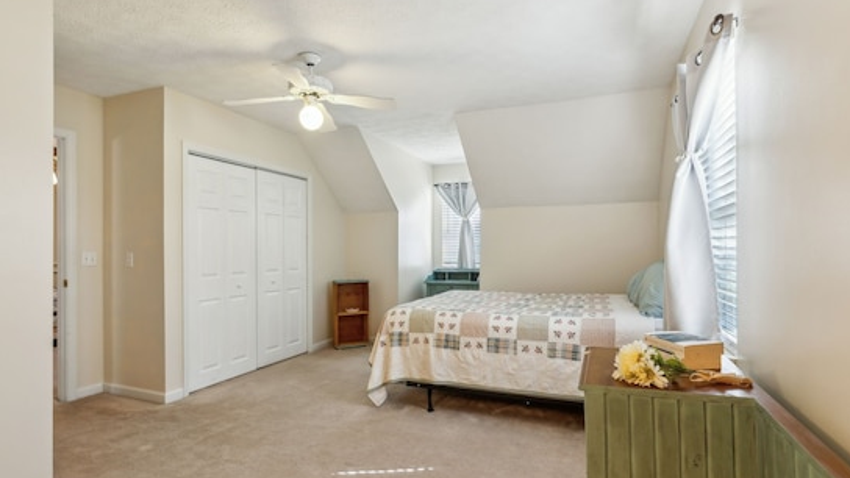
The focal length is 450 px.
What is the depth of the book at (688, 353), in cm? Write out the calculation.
Edges: (644, 338), (722, 356)
Actual size ≈ 25.4 cm
Size in the image = √((722 − 644)² + (356 − 338)²) = 80 px
Depth = focal length × actual size ÷ size in the image = 450 × 25.4 ÷ 80 = 142.9 cm
